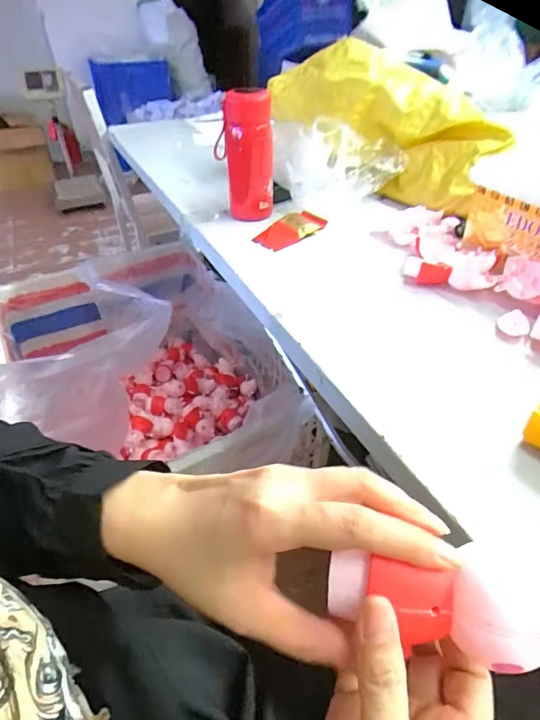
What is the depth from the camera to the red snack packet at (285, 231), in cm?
65.2
